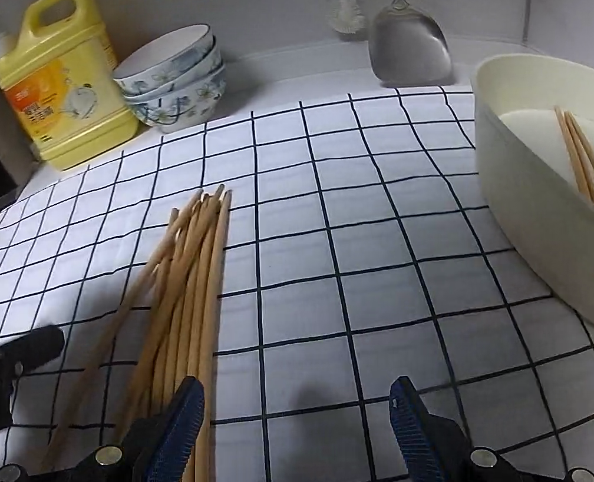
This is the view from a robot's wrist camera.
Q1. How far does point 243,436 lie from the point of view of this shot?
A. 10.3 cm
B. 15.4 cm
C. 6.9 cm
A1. B

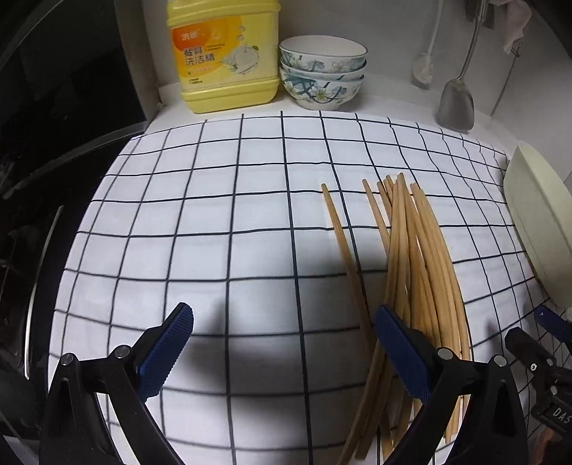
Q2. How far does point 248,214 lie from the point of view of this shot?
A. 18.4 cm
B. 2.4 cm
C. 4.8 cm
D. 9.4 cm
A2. A

